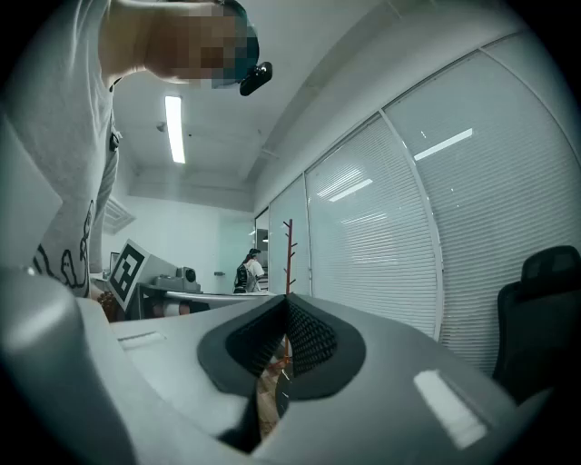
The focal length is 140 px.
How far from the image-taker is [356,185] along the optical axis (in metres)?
0.972

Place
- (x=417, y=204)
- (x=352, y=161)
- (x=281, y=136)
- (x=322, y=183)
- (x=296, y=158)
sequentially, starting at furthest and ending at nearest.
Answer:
(x=281, y=136) > (x=296, y=158) > (x=322, y=183) > (x=352, y=161) > (x=417, y=204)

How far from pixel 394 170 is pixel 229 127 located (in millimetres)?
2818

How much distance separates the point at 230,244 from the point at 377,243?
307.4 cm

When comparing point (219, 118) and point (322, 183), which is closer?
point (322, 183)

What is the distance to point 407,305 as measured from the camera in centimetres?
57.1

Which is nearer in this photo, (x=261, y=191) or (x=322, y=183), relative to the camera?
(x=322, y=183)

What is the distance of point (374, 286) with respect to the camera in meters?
0.771

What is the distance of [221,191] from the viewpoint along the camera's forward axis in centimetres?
323.4

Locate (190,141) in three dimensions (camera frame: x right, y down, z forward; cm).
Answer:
(-214.0, -189.6, 221.9)

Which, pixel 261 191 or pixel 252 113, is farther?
pixel 261 191

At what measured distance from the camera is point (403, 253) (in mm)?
648

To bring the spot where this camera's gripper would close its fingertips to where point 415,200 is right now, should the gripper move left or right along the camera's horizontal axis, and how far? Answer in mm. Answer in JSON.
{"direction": "right", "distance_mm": 703}

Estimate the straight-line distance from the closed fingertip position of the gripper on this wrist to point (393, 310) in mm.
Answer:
908

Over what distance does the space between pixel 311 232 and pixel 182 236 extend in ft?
9.898

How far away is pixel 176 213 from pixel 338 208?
349.7 centimetres

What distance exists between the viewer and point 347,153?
104.6 centimetres

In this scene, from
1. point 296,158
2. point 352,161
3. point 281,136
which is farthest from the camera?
point 281,136

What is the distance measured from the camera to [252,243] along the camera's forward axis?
3.336 metres

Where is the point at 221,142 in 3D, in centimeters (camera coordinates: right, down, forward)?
(-146.8, -185.7, 241.0)

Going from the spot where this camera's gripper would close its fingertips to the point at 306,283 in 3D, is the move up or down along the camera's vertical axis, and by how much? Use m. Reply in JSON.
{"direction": "down", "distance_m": 0.500}

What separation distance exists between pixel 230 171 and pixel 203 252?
213.6 cm

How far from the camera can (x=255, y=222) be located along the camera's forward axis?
11.039 feet

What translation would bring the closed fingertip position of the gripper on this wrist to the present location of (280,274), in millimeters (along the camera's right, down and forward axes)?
(-130, 557, 1723)

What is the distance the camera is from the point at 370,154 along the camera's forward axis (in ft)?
2.805

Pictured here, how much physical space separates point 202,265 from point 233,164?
8.224 feet

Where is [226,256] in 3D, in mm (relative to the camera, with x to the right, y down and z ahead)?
(-1517, 618, 3027)
